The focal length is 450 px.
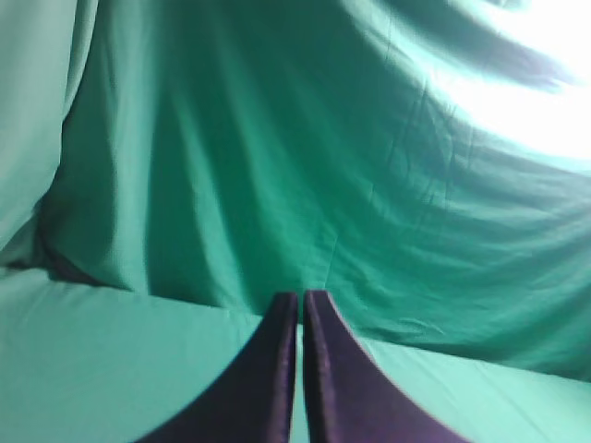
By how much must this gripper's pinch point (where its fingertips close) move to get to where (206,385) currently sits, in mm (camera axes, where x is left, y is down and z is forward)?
(109, 183, 425)

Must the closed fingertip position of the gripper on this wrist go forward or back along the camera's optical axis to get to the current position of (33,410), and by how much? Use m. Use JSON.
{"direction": "forward", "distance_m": 0.312}

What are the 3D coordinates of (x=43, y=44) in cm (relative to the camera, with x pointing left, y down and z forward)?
(29.1, -18.6, 53.0)

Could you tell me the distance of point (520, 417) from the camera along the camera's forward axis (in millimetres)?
692

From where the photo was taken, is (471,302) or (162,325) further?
(471,302)

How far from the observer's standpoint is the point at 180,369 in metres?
0.560

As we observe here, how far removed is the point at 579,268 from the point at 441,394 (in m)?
0.395

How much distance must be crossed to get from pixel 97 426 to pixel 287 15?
0.568 meters

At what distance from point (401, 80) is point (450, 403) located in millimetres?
487

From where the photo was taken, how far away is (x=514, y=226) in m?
0.816

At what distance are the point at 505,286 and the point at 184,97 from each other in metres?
0.662

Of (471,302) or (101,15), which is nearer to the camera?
(101,15)

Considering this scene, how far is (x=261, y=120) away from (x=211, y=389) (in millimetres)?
658

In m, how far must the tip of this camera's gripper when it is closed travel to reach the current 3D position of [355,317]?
0.739

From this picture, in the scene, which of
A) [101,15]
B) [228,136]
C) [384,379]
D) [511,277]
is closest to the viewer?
[384,379]

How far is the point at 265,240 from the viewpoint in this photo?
2.492 ft

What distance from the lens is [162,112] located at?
0.687 metres

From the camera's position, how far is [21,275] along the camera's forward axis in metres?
0.646

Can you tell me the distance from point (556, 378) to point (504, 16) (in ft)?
2.224

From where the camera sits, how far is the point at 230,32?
669 millimetres

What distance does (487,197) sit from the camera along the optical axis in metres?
0.790

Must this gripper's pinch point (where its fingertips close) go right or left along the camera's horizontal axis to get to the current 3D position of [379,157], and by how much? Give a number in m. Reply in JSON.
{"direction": "right", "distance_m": 0.135}

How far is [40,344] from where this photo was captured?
0.529m

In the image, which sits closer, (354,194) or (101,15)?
(101,15)

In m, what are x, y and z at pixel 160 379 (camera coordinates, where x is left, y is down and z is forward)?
(0.157, 0.202, 0.532)

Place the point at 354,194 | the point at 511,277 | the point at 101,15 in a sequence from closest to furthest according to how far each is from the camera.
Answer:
the point at 101,15 → the point at 354,194 → the point at 511,277

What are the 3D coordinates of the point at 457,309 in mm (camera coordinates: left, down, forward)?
(-304, 195, 858)
